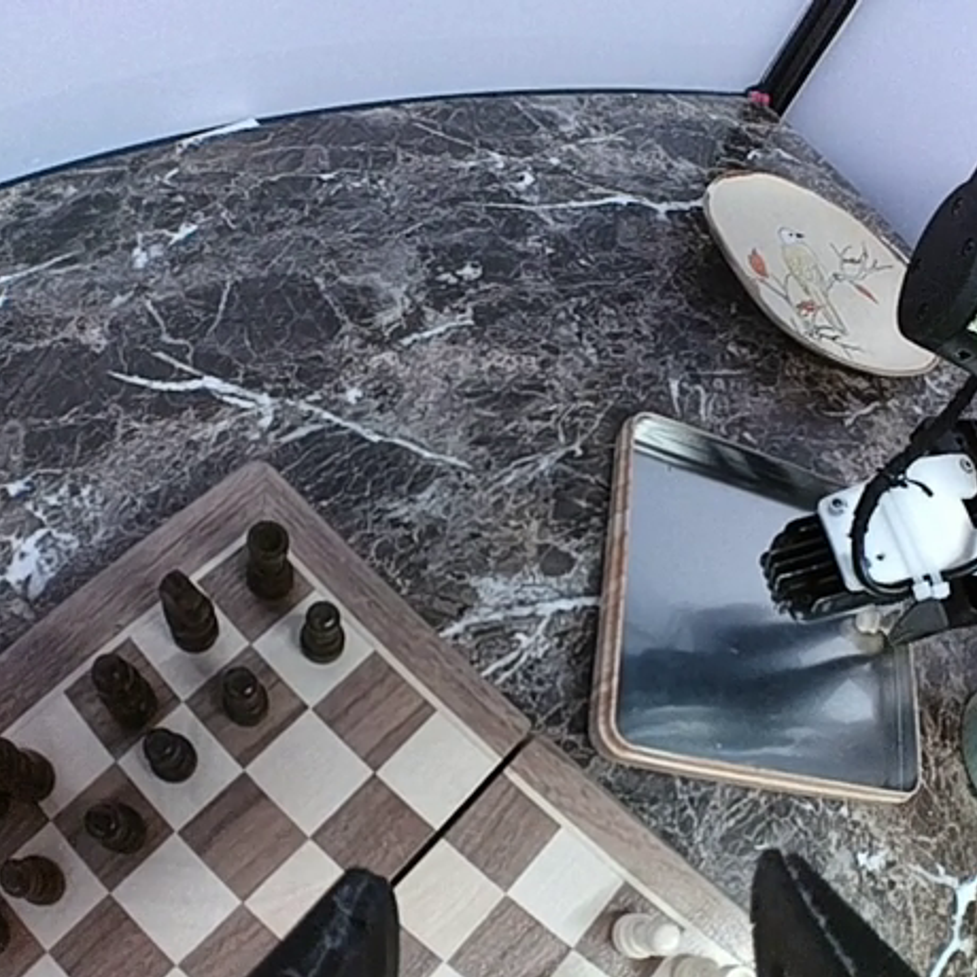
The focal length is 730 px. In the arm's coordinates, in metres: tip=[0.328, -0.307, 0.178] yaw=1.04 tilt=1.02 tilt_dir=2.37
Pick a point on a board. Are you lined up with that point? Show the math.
Board: at (387, 759)
Where the gripper would land if lowered straight down: (408, 905)
Offset right in the picture ≈ -0.013 m
Offset up in the picture ≈ 0.047 m
Picture right, in the arm's axes = (cos(yaw), sin(yaw)) = (cos(1.04), sin(1.04)) = (0.506, 0.862)
Picture up, in the arm's axes = (-sin(yaw), cos(yaw)) = (-0.862, 0.506)
Move = offset right × picture right + offset up × picture up = -0.013 × (0.506, 0.862) + 0.047 × (-0.862, 0.506) = (-0.047, 0.013) m
New position = tip + move = (0.328, -0.307) + (-0.047, 0.013) = (0.281, -0.294) m
Length of the move = √((-0.047)² + 0.013²) = 0.049 m
Lined up (within 0.02 m)? 0.049 ≥ 0.02, so no
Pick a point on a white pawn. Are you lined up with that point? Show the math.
White pawn: at (642, 935)
Where the gripper would land if lowered straight down: (408, 905)
Offset right in the picture ≈ 0.071 m
Offset up in the picture ≈ -0.010 m
Picture right, in the arm's axes = (cos(yaw), sin(yaw)) = (cos(1.04), sin(1.04)) = (0.506, 0.862)
Picture up, in the arm's axes = (-sin(yaw), cos(yaw)) = (-0.862, 0.506)
Move = offset right × picture right + offset up × picture up = 0.071 × (0.506, 0.862) + (-0.010) × (-0.862, 0.506) = (0.045, 0.056) m
New position = tip + move = (0.328, -0.307) + (0.045, 0.056) = (0.373, -0.251) m
Length of the move = √(0.045² + 0.056²) = 0.072 m
Lined up (within 0.02 m)? 0.072 ≥ 0.02, so no
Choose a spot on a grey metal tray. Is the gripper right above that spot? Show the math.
Grey metal tray: at (712, 689)
Where the gripper would land if lowered straight down: (408, 905)
Offset right in the picture ≈ 0.126 m
Offset up in the picture ≈ 0.091 m
Picture right, in the arm's axes = (cos(yaw), sin(yaw)) = (cos(1.04), sin(1.04)) = (0.506, 0.862)
Picture up, in the arm's axes = (-sin(yaw), cos(yaw)) = (-0.862, 0.506)
Move = offset right × picture right + offset up × picture up = 0.126 × (0.506, 0.862) + 0.091 × (-0.862, 0.506) = (-0.015, 0.155) m
New position = tip + move = (0.328, -0.307) + (-0.015, 0.155) = (0.313, -0.152) m
Length of the move = √((-0.015)² + 0.155²) = 0.156 m
Lined up (within 0.02 m)? 0.156 ≥ 0.02, so no
